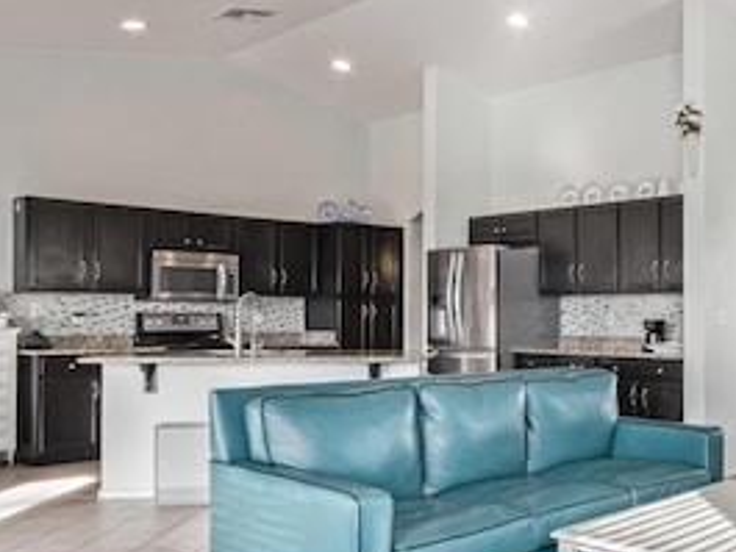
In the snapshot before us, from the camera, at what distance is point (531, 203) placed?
775 centimetres

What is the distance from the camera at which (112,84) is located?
8.12 meters

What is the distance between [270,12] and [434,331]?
2806 millimetres

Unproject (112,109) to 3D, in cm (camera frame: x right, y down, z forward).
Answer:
(-206, -141, 813)

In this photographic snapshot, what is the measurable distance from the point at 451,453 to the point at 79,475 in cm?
399

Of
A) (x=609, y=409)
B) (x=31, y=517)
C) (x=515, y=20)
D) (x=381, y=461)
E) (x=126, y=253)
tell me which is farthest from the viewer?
(x=126, y=253)

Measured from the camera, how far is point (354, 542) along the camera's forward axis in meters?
2.66

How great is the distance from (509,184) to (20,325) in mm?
4141

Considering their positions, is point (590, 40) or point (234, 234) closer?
point (590, 40)

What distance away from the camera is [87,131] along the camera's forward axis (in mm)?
8026

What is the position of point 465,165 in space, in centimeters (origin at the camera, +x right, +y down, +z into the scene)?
(91, -101, 790)

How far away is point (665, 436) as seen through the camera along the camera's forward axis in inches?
151

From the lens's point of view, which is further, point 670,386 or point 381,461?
point 670,386

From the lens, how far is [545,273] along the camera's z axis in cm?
711

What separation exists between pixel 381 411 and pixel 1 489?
3852 mm

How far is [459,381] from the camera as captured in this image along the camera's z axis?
371 centimetres

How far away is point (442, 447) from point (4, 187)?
212 inches

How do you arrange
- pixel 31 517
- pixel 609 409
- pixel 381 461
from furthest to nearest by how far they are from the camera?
pixel 31 517
pixel 609 409
pixel 381 461

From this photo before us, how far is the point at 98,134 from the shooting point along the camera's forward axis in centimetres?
807

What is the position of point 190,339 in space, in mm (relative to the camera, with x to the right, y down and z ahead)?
(-1497, 578, 8309)

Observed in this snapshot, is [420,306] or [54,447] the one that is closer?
[54,447]

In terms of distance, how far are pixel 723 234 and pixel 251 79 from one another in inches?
193

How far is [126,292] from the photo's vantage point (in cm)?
792
